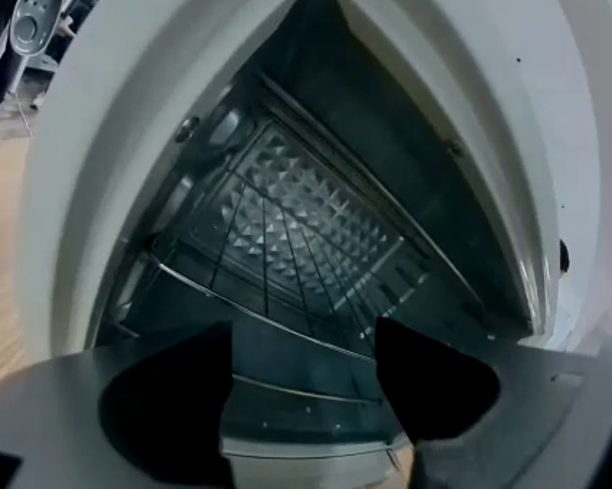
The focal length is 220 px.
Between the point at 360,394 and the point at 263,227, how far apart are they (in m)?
0.274

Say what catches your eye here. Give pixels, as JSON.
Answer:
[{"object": "wire rack", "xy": [283, 318]}]

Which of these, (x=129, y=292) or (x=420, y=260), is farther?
(x=420, y=260)

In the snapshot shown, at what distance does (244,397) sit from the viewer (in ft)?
0.573

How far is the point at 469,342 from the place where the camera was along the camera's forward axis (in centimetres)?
21.4

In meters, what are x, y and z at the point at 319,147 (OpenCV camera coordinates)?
(0.018, -0.125, 0.264)

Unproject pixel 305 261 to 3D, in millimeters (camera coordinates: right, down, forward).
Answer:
(-1, 28, 352)

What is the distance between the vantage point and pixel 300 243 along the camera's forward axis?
0.334 m

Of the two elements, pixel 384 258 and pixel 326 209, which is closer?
pixel 326 209

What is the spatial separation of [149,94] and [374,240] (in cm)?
36.0

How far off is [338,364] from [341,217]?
225 millimetres

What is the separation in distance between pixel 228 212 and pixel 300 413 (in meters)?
0.256

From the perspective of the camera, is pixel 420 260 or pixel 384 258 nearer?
pixel 420 260

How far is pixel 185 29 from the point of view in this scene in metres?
0.025

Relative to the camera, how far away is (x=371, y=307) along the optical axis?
361 mm

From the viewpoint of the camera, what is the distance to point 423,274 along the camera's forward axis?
309mm

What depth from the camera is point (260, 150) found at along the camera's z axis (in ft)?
0.846

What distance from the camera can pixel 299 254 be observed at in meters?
0.343
